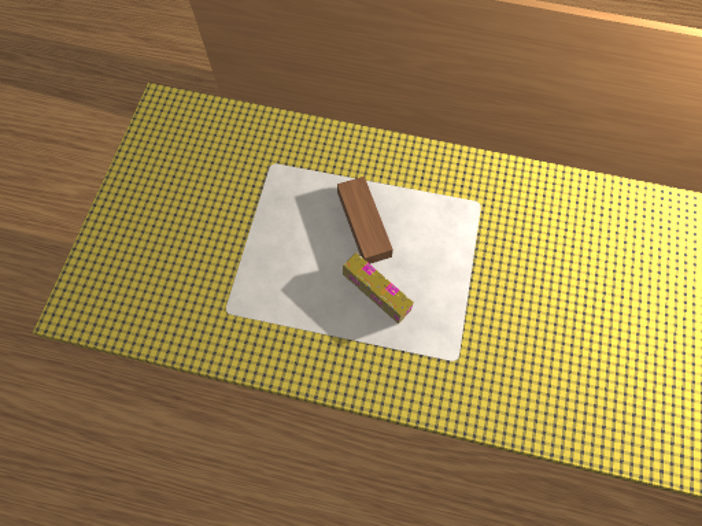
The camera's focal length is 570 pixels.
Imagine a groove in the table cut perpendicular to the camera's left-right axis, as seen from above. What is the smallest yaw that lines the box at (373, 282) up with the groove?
47 degrees.

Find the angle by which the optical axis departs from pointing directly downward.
22 degrees.

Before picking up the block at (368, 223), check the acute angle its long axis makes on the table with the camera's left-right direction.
72 degrees.

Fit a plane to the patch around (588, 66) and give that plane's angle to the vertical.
0 degrees.

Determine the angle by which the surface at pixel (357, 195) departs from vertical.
90 degrees.

